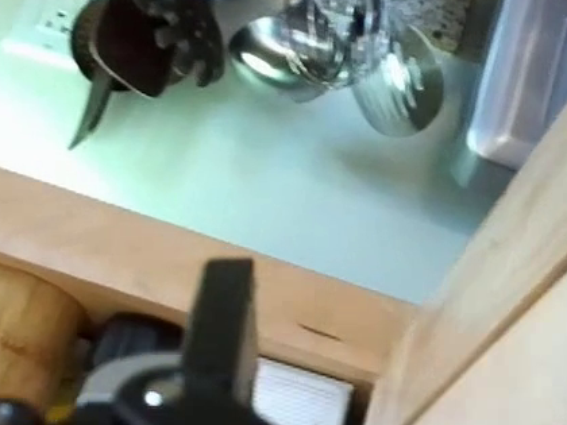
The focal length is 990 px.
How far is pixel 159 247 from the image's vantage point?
492 mm

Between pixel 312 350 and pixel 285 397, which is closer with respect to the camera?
pixel 312 350

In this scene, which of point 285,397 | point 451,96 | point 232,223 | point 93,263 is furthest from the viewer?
point 451,96

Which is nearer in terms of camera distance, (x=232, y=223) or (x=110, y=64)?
(x=110, y=64)

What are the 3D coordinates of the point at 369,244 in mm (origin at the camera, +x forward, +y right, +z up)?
(857, 75, -28)

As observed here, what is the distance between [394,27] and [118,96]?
26.4 cm

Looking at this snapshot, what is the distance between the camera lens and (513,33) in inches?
30.64

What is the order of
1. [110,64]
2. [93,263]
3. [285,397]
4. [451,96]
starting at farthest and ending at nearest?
1. [451,96]
2. [110,64]
3. [285,397]
4. [93,263]

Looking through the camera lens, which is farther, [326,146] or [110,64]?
[326,146]

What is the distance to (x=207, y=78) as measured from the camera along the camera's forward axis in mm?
745

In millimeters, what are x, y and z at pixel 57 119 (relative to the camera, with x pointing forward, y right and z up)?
(860, -192, 80)

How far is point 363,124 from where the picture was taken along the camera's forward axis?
898mm

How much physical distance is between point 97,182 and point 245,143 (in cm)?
13.1

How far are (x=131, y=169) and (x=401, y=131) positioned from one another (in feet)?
0.780

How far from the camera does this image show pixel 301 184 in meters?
0.869

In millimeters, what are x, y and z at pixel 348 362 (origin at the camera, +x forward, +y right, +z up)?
(487, 33, -74)

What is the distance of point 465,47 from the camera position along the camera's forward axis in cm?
90.2

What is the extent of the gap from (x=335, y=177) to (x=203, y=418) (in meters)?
0.768

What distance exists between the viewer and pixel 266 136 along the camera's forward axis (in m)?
0.881

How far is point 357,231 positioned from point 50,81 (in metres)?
0.295

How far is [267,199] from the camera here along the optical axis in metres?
0.860

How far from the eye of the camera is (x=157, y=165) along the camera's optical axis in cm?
85.7

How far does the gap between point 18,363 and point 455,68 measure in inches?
21.43
